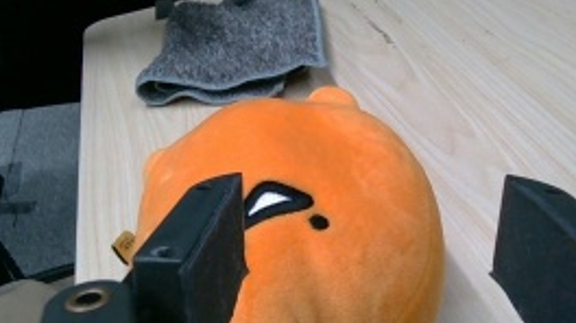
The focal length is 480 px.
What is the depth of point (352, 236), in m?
0.146
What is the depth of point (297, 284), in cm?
13.7
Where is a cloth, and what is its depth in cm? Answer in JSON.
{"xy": [234, 42], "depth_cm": 38.8}
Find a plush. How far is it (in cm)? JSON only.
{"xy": [321, 173], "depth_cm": 16.0}
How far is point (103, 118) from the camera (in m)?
0.372
